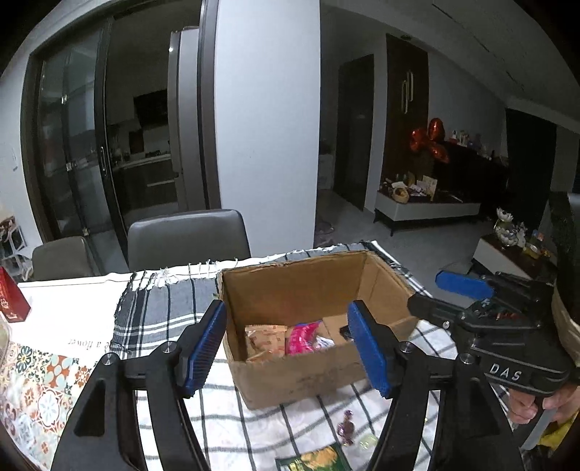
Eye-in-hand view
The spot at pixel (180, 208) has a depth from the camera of 148.2 cm.
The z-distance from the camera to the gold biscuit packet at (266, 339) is 33.2 cm.
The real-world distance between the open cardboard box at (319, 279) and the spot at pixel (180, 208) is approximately 144.9 cm.
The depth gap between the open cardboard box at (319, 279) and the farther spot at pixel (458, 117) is 166.9 cm.
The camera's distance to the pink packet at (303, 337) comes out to 32.7 cm.
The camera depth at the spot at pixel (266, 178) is 125.3 cm.
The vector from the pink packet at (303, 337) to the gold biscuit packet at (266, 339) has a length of 5.8 cm.
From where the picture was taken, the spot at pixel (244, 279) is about 30.1 cm away.
